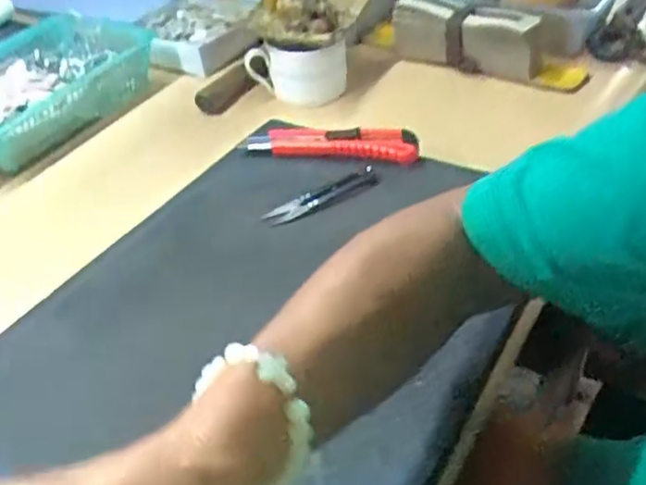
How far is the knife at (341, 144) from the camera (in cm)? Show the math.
Edges: (245, 142), (419, 146)
True span across the line of sight ≈ 15.0 cm
Span in the image = √((419 − 245)² + (146 − 142)²) = 174 px
Focal length ≈ 670 px
Depth = focal length × true span / span in the image = 670 × 15.0 / 174 = 57.8 cm
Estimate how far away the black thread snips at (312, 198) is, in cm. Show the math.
Edges: (263, 220), (373, 170)
True span across the line of sight ≈ 9.8 cm
Span in the image = √((373 − 263)² + (220 − 170)²) = 121 px
Depth = focal length × true span / span in the image = 670 × 9.8 / 121 = 54.3 cm
